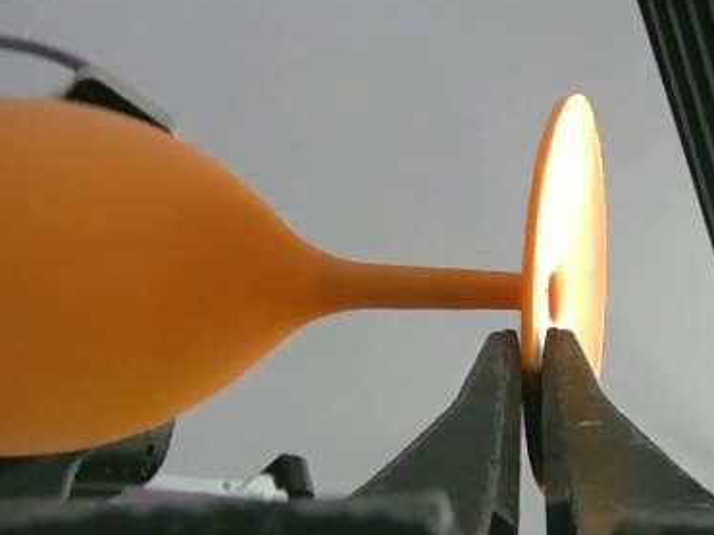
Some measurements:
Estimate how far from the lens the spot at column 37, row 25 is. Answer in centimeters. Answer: ~89 cm
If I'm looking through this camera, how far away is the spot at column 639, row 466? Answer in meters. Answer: ~0.08 m
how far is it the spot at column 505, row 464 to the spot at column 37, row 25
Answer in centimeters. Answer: ~91 cm
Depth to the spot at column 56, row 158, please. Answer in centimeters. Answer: ~17 cm
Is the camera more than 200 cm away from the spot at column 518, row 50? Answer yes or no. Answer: no
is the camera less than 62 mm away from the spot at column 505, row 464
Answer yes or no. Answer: no
